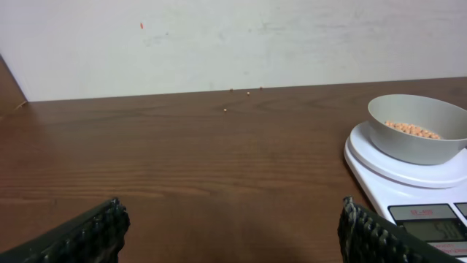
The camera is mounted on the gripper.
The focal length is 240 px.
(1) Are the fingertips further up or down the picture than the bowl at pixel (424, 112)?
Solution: The fingertips are further down in the picture.
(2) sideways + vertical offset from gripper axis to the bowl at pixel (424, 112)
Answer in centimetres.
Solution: The in-plane displacement from the gripper axis to the bowl at pixel (424, 112) amounts to 27.1 centimetres right and 5.1 centimetres down.
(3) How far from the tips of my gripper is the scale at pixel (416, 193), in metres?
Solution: The scale at pixel (416, 193) is 0.275 metres away.
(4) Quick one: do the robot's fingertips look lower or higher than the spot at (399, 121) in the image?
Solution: The robot's fingertips are lower in the image.
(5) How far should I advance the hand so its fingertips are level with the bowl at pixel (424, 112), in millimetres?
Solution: About 245 millimetres, forward only.
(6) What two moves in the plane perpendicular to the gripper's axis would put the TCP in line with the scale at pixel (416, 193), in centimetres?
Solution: The gripper should go 20.8 centimetres right and 11.0 centimetres down.
